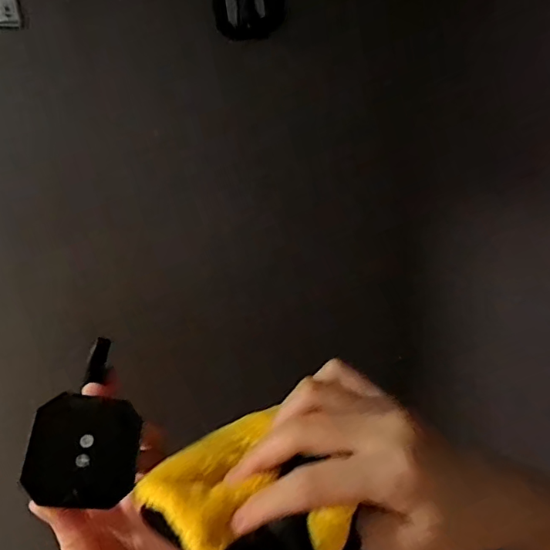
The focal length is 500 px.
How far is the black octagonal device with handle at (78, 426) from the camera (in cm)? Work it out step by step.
Edge pixels: (101, 337), (69, 509)
Actual span ~ 10.2 cm
Span in pixels = sqrt((101 - 69)**2 + (509 - 337)**2) = 175 px
Distance = focal length * actual span / span in pixels = 500 * 10.2 / 175 = 29.1 cm
